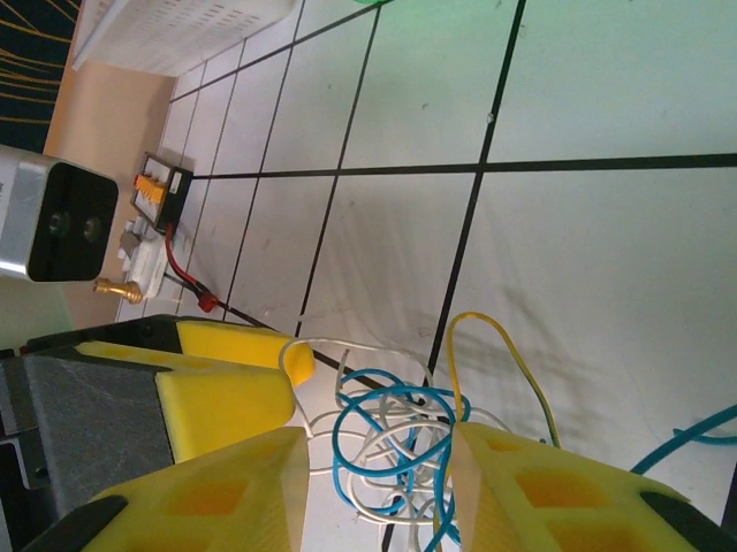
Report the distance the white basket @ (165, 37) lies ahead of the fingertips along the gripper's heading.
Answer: ~14.5 in.
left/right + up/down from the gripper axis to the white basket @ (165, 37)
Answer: 7.0 in left, then 3.4 in up.
